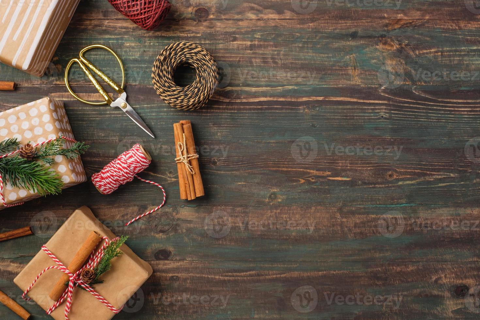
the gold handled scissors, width The gold handled scissors measures 2.2 inches across.
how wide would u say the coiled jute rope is The width of the coiled jute rope is 2.9 inches.
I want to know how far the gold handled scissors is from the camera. The depth of the gold handled scissors is 17.5 inches.
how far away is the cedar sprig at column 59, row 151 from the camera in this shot In this image, the depth of the cedar sprig at column 59, row 151 is roughly 15.9 inches.
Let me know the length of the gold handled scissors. Lengthwise, the gold handled scissors comes in at around 4.7 inches.
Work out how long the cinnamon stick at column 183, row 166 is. The maximum extent of the cinnamon stick at column 183, row 166 is roughly 3.2 inches.
